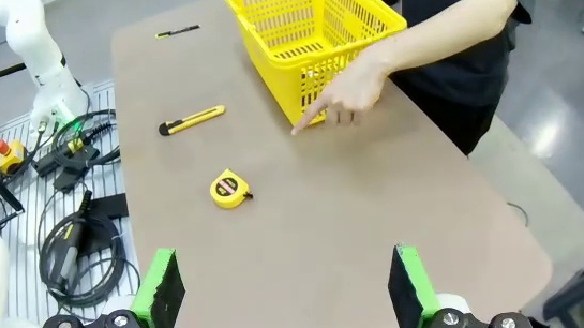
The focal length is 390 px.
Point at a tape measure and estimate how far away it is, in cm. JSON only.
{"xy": [230, 188], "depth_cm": 64.3}
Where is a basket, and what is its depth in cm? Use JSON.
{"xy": [337, 57], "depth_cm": 61.4}
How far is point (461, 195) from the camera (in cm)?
60.5
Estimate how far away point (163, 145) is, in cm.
76.0
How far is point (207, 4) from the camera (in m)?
1.181
